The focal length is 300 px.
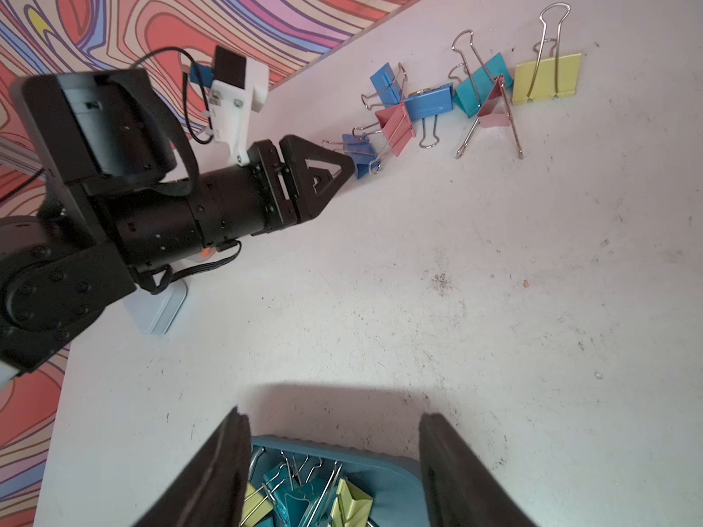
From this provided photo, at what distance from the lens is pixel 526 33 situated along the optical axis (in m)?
0.337

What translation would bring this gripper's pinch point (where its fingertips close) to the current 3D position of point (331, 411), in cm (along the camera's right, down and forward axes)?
(-1.8, 9.4, 21.4)

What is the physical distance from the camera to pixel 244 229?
0.248m

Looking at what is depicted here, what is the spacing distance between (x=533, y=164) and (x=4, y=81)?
82.8cm

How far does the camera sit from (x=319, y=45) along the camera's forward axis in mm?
484

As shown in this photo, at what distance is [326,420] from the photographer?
309mm

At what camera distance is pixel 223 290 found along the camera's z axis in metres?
0.426

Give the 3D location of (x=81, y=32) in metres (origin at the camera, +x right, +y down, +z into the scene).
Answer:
(-0.417, -0.332, 0.436)

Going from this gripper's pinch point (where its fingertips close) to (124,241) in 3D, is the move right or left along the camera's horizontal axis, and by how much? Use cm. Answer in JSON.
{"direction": "left", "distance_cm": 14.9}

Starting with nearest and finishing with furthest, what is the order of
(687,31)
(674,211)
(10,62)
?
(674,211)
(687,31)
(10,62)

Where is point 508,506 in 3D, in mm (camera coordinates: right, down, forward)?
(32, 46, 62)

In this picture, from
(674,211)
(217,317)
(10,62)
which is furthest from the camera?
(10,62)

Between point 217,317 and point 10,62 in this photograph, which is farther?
point 10,62

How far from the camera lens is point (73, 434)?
0.484 metres

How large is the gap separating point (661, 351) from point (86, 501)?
711mm

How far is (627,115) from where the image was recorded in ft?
0.894

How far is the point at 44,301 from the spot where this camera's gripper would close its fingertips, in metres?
0.183

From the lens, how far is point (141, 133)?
0.571 ft

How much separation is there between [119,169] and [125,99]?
38mm

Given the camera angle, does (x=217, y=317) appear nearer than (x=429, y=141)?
No

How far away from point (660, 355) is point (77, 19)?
77.5 cm

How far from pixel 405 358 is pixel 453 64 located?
0.333 meters

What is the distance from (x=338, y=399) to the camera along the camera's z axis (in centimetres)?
30.9

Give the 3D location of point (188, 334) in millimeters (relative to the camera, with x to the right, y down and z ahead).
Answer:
(-245, 99, 432)

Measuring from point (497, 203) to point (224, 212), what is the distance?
0.836 feet

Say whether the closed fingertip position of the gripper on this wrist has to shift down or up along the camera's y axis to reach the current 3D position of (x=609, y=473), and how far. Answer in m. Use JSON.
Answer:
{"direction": "down", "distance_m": 0.087}

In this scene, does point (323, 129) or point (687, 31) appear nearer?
point (687, 31)
